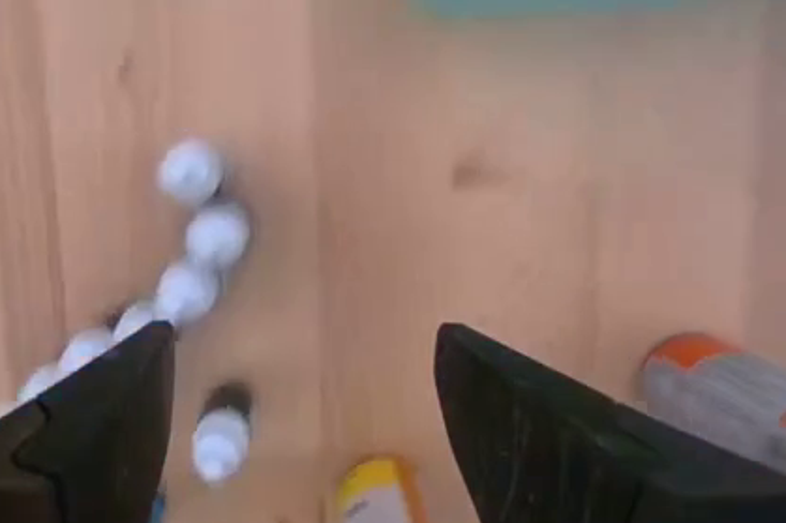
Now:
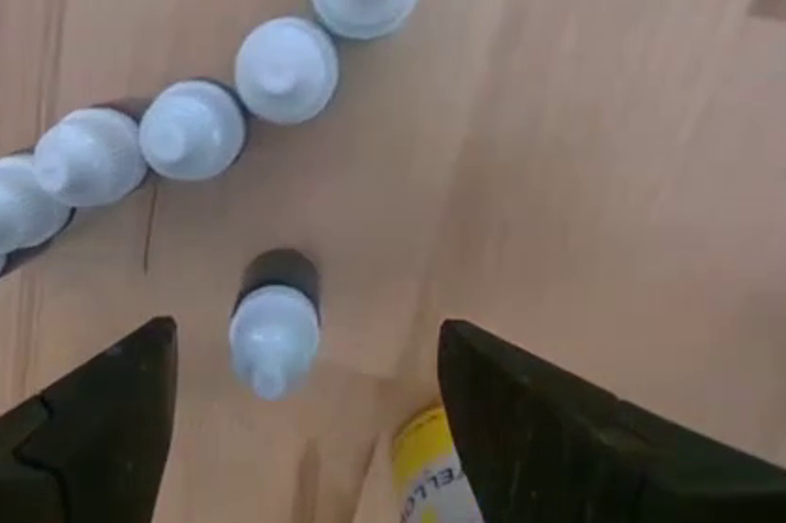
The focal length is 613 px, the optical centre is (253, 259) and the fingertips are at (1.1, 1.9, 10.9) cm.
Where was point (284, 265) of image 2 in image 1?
[225, 394]
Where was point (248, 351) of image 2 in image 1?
[202, 457]
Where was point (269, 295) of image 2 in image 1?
[214, 415]
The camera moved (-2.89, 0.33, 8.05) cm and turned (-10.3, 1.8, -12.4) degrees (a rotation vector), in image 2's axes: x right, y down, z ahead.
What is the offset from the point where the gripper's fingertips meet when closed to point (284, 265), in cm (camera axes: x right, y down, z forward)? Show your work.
In image 1: (225, 394)
Lens distortion: small
Without the rotation = (225, 394) rotated by (10.3, -1.8, 12.4) degrees = (191, 272)
Parallax in x = 191 − 284 = -93 px
Pixels from centre = 191 − 253 = -62 px
Depth = (focal length × move right − pixels from centre × move ahead) / parallax = (613 × (-2.89) − (-62) × 8.05) / (-93) = (-1771.57 − (-499.1)) / (-93) = -1272.47 / (-93) = 13.7 cm
Right of the camera = (x − centre x) × depth / focal length = (284 − 253) × 13.7 / 613 = 0.7 cm
Down from the camera = (y − centre y) × depth / focal length = (265 − 259) × 13.7 / 613 = 0.1 cm
Offset = (right, down, depth) − fingertips = (0.7, 0.1, 13.7) − (1.1, 1.9, 10.9) = (-0.4, -1.8, 2.8) cm
Between the fingers? no
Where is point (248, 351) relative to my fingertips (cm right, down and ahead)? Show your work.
In image 1: (202, 457)
Lens distortion: small
Without the rotation = (202, 457) rotated by (10.3, -1.8, 12.4) degrees = (157, 325)
Parallax in x = 157 − 248 = -91 px
Pixels from centre = 157 − 253 = -96 px
Depth = (focal length × move right − pixels from centre × move ahead) / parallax = (613 × (-2.89) − (-96) × 8.05) / (-91) = (-1771.57 − (-772.8)) / (-91) = -998.77 / (-91) = 11.0 cm
Right of the camera = (x − centre x) × depth / focal length = (248 − 253) × 11.0 / 613 = -0.1 cm
Down from the camera = (y − centre y) × depth / focal length = (351 − 259) × 11.0 / 613 = 1.7 cm
Offset = (right, down, depth) − fingertips = (-0.1, 1.7, 11.0) − (1.1, 1.9, 10.9) = (-1.2, -0.2, 0.1) cm
Between the fingers? yes
